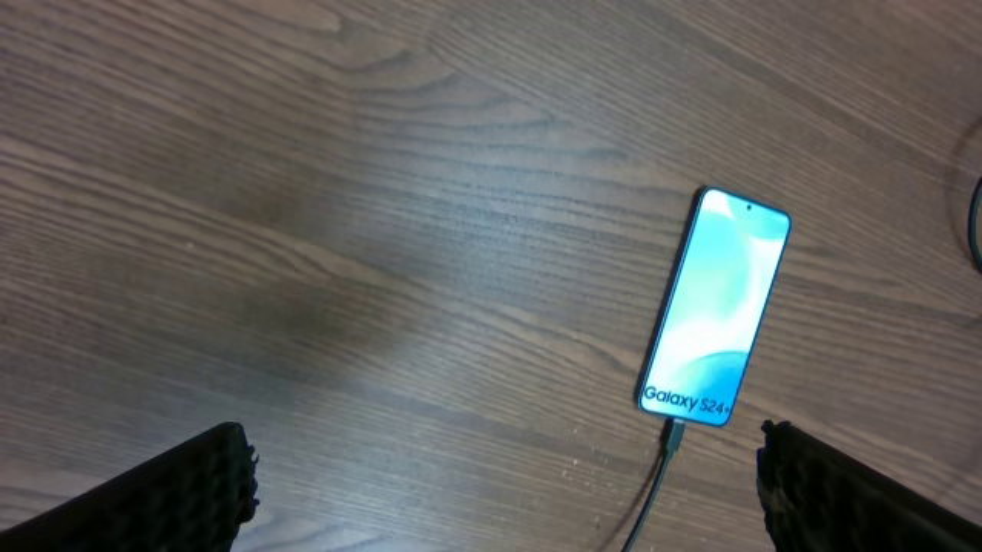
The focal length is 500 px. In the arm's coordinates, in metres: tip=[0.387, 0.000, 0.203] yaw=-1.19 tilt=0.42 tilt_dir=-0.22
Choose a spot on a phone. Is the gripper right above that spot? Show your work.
Phone: at (728, 261)
Spot straight below the gripper: (404, 295)
Offset right in the picture ≈ 0.216 m
Offset up in the picture ≈ 0.019 m
Picture right, in the arm's axes = (cos(yaw), sin(yaw)) = (cos(-1.19), sin(-1.19)) = (0.372, -0.928)
Picture up, in the arm's axes = (-sin(yaw), cos(yaw)) = (0.928, 0.372)
Move = offset right × picture right + offset up × picture up = 0.216 × (0.372, -0.928) + 0.019 × (0.928, 0.372) = (0.098, -0.193) m
Target = tip + move = (0.387, 0.000) + (0.098, -0.193) = (0.485, -0.193) m
Distance to move = √(0.098² + (-0.193)²) = 0.216 m
Lined up (within 0.02 m)? 0.216 ≥ 0.02, so no
